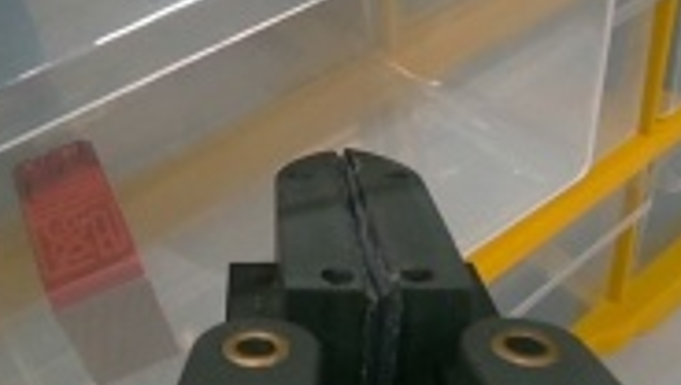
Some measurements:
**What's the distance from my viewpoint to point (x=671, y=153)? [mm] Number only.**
324

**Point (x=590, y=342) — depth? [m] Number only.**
0.362

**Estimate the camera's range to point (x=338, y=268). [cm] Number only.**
8.6

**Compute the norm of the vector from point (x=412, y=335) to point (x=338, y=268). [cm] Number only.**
1.0

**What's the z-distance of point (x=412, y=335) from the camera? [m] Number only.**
0.083

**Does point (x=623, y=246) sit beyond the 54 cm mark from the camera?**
Nope

